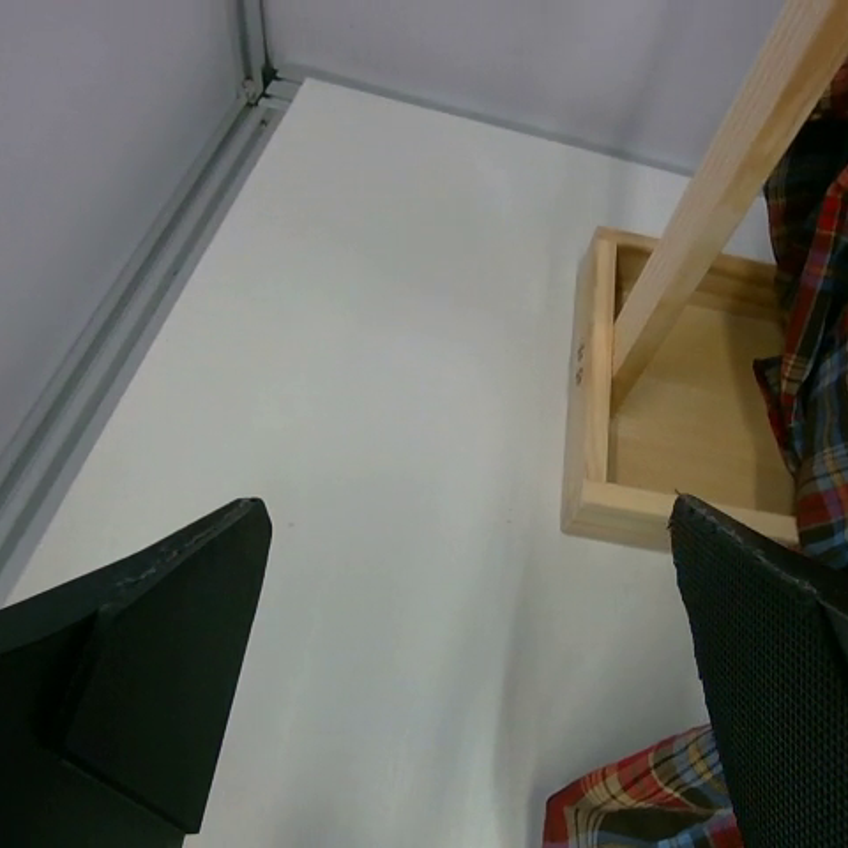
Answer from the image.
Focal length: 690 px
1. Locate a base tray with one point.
(590,444)
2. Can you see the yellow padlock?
No.
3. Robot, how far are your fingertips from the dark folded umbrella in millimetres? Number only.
No dark folded umbrella in this image.
